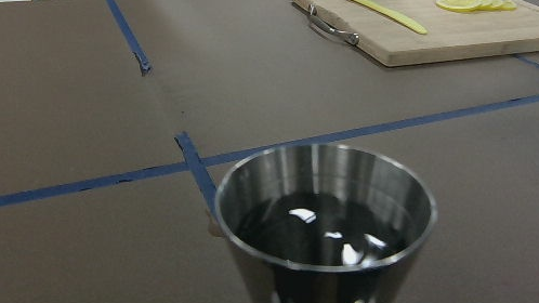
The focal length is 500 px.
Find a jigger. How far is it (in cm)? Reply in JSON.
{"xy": [325, 223], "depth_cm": 20.3}
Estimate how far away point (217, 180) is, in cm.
32.6
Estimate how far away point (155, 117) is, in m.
0.393
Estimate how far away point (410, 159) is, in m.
0.365
